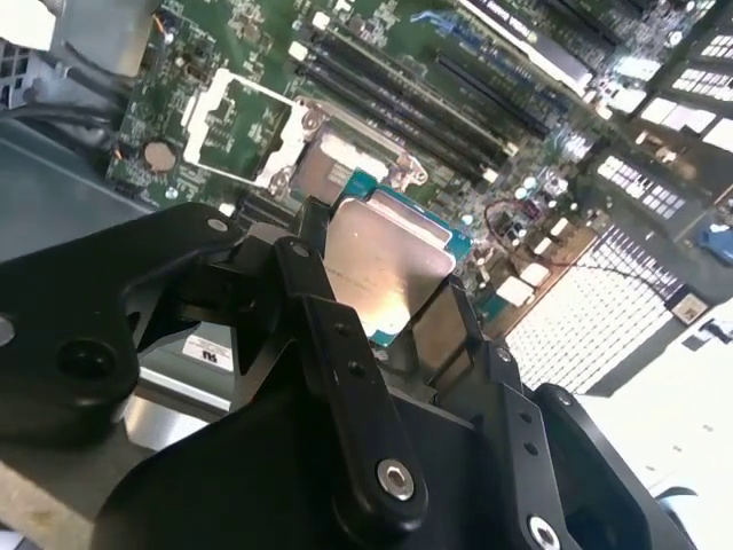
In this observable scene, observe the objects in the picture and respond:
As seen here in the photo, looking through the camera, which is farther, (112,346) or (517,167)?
(517,167)

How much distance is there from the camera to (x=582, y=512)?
0.301 feet

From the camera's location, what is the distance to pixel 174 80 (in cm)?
28.4

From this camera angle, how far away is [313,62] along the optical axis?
276mm

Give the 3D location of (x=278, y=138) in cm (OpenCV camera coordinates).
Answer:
(-5.7, -9.0, 29.8)

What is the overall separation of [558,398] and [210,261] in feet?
0.288

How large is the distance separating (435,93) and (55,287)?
0.264m

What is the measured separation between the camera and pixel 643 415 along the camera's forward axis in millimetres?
479

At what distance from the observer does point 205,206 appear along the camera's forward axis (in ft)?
0.358

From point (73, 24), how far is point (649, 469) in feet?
2.269

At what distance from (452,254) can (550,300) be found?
0.665 ft

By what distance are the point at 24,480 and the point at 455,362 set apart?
3.89 inches

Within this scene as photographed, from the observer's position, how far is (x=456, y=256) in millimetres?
143

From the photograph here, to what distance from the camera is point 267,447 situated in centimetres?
6.8

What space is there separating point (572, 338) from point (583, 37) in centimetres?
18.4

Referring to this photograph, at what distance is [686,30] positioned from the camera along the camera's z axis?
270mm

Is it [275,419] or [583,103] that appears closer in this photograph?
[275,419]

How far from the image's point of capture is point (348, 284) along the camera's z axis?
0.481ft

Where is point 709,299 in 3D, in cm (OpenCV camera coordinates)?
(15.5, 1.1, 20.2)

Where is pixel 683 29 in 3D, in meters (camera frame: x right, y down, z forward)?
(0.191, -0.147, 0.269)

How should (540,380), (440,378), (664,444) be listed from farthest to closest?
(664,444) > (540,380) > (440,378)

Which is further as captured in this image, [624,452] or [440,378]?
[624,452]

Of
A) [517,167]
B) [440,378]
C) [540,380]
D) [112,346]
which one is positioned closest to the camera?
[112,346]
